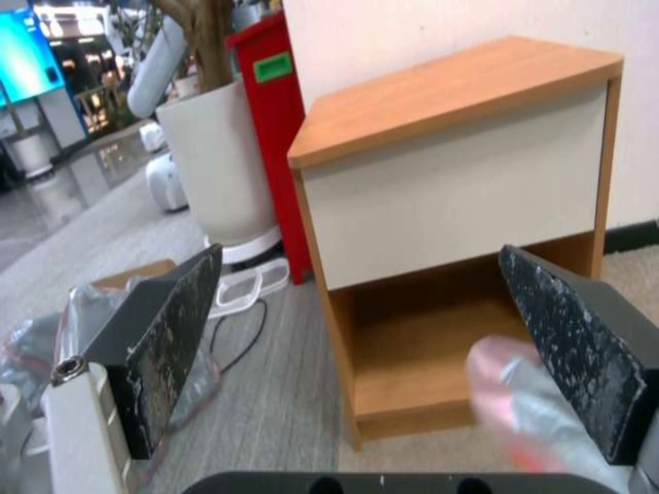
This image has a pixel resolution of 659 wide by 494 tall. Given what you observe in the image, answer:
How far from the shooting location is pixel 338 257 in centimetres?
47.3

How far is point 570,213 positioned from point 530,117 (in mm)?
121

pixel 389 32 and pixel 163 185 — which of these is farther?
pixel 163 185

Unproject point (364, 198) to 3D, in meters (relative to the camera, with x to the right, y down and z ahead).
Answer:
(0.046, -0.046, 0.437)

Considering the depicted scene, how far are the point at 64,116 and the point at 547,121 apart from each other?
6323 millimetres

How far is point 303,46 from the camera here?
70.8 cm

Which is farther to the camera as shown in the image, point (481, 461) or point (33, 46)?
point (33, 46)

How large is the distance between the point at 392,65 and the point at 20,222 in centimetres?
386.7

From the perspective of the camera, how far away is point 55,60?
186.81 inches

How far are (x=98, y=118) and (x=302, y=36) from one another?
596.4 cm

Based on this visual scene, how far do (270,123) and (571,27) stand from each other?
2.293ft

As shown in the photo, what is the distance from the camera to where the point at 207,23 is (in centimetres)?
103.9

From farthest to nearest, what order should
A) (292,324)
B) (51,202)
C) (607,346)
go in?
(51,202) > (292,324) > (607,346)

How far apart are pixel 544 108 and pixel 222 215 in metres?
0.958

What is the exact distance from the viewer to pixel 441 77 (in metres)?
0.514

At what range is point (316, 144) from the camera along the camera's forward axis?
0.427 meters

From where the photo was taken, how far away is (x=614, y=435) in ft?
0.251

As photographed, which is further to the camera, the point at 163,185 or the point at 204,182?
the point at 163,185

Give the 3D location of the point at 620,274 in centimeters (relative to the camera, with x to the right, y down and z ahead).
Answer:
(69.2, 5.1, 78.2)

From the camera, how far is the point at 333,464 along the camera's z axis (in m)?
0.621

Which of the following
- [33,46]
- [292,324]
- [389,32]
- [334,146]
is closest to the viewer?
[334,146]

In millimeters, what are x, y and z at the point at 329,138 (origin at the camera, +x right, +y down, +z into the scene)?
(0, -104, 432)

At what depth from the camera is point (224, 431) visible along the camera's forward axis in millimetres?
740
